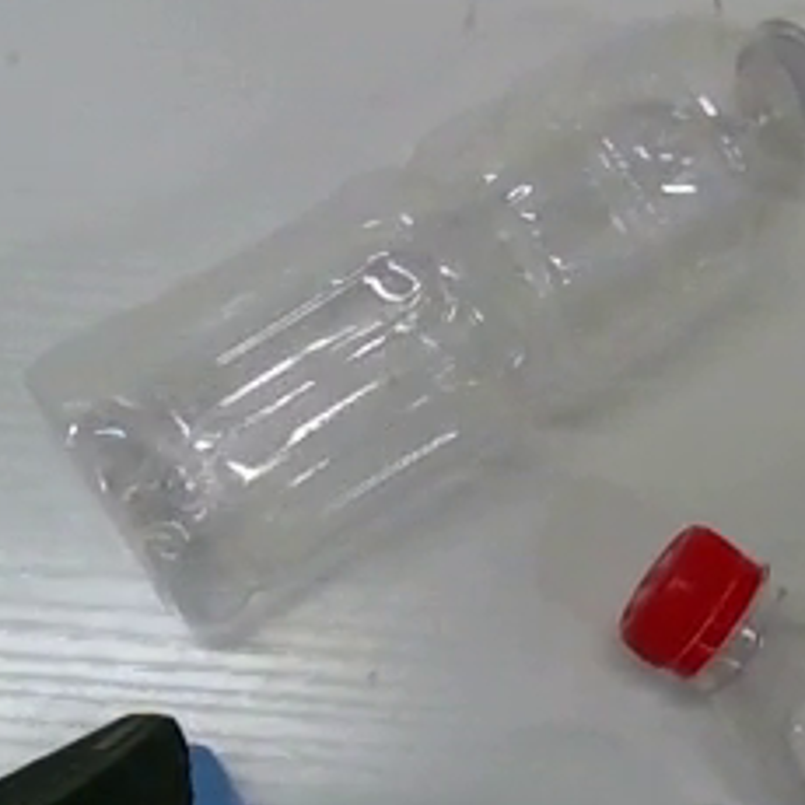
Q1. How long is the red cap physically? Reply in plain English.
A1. around 3.2 centimetres

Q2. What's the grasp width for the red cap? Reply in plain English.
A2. 2.2 centimetres wide.

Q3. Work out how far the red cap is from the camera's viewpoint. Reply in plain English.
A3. 29.4 centimetres, roughly.

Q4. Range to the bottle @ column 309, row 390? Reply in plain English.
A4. Estimated at 32.2 centimetres.

